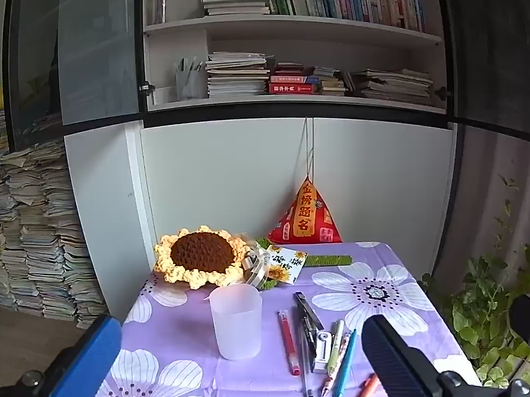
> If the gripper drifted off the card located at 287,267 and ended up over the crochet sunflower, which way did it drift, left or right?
Left.
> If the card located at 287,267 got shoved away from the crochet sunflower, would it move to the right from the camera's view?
Yes.
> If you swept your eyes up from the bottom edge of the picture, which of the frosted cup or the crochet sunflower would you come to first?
The frosted cup.
